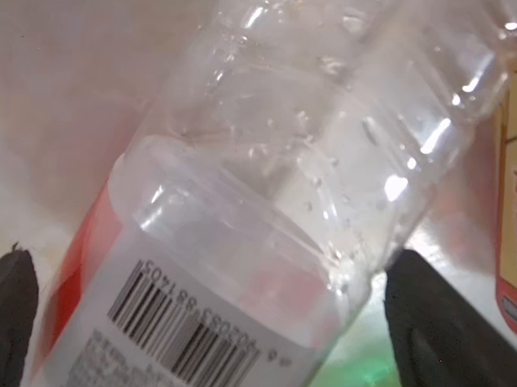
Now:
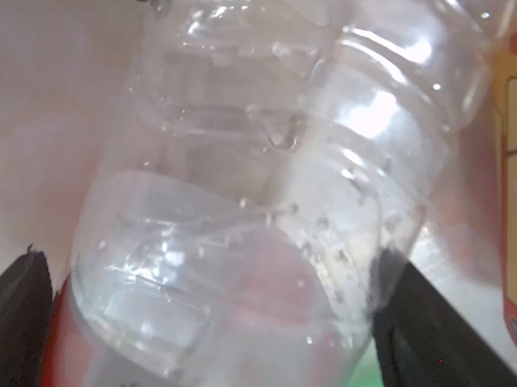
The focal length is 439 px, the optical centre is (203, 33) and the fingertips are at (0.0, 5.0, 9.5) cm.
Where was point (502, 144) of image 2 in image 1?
[502, 134]
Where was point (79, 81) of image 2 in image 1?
[124, 58]
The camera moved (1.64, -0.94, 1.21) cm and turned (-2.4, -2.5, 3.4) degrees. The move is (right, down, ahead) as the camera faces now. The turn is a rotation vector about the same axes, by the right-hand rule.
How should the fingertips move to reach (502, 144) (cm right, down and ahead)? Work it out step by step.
In image 1: (502, 134)
Lens distortion: small
With the camera's turn undone = (502, 134) rotated by (2.4, 2.5, -3.4) degrees = (533, 99)
Shift in y = 99 - 144 = -45 px
Pixels from centre = 99 - 33 = 66 px
Depth = (focal length · move down - pixels from centre · move ahead) / shift = (439 · (-0.94) - 66 · 1.21) / (-45) = (-412.66 - 79.86) / (-45) = -492.52 / (-45) = 10.9 cm
Right of the camera ≈ 7.4 cm
Down from the camera ≈ 2.6 cm
From the fingertips = (right, down, depth) - fingertips = (7.4, 2.6, 10.9) - (0.0, 5.0, 9.5) = (7.4, -2.4, 1.4) cm
Is that point where the fingertips would close? no
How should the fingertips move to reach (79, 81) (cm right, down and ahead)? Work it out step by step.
In image 1: (124, 58)
Lens distortion: small
With the camera's turn undone = (124, 58) rotated by (2.4, 2.5, -3.4) degrees = (145, 44)
Shift in x = 145 - 79 = 66 px
Pixels from centre = 145 - 203 = -58 px
Depth = (focal length · move right - pixels from centre · move ahead) / shift = (439 · 1.64 - (-58) · 1.21) / 66 = (719.96 - (-70.18)) / 66 = 790.14 / 66 = 12.0 cm
Right of the camera = (x - centre x) · depth / focal length = (79 - 203) · 12.0 / 439 = -3.4 cm
Down from the camera = (y - centre y) · depth / focal length = (81 - 33) · 12.0 / 439 = 1.3 cm
From the fingertips = (right, down, depth) - fingertips = (-3.4, 1.3, 12.0) - (0.0, 5.0, 9.5) = (-3.4, -3.7, 2.5) cm
Is that point where the fingertips would close? no
